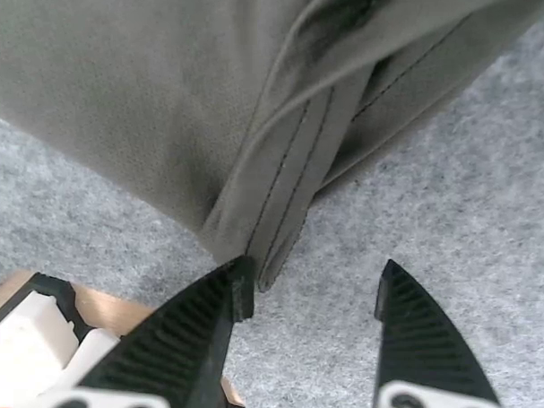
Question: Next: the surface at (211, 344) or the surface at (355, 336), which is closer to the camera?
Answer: the surface at (211, 344)

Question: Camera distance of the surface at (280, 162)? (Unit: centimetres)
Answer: ~10.7 cm

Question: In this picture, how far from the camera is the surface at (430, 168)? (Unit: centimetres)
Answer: ~12.8 cm

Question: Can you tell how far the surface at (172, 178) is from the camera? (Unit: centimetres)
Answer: ~13.9 cm

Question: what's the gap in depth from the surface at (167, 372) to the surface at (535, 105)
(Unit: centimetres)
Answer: ~3.2 cm

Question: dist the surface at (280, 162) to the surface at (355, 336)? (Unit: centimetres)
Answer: ~9.3 cm

